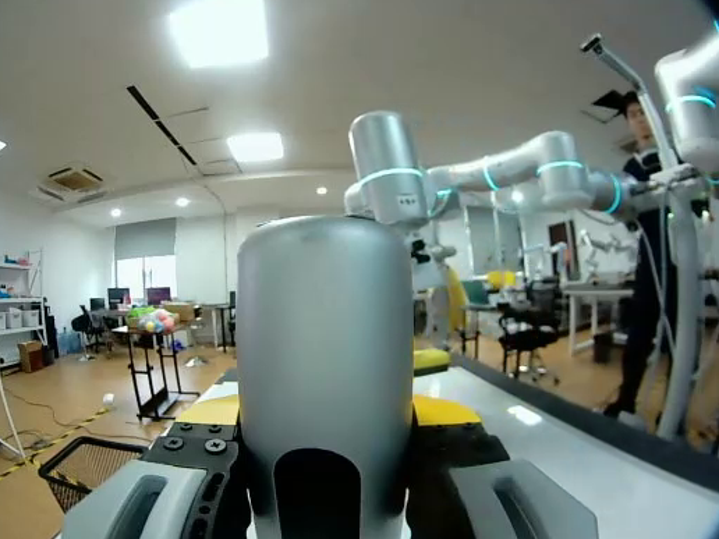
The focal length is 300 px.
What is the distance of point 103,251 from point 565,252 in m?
8.580

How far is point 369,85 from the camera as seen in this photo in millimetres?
2212

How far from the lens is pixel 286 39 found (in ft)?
5.005

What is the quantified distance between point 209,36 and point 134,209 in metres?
3.930

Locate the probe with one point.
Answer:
(326, 344)

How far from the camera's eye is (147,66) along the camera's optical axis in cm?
131.5

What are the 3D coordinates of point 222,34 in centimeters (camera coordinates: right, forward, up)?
(-80.9, 124.8, 148.2)

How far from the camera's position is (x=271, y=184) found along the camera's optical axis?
162.50 inches

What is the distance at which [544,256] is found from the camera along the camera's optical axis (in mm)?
4534

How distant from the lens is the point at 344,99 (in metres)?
2.392

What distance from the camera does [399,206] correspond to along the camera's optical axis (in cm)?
40.2

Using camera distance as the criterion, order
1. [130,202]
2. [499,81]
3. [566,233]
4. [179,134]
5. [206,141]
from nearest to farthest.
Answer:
[499,81]
[179,134]
[206,141]
[130,202]
[566,233]

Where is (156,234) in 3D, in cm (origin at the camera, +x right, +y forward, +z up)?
(-363.2, 439.1, 64.3)

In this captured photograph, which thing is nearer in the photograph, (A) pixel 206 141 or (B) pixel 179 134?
(B) pixel 179 134

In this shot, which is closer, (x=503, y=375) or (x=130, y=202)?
(x=503, y=375)

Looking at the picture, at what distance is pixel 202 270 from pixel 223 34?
415.1 cm

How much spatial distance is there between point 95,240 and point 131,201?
1437 millimetres

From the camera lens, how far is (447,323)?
229.8 centimetres
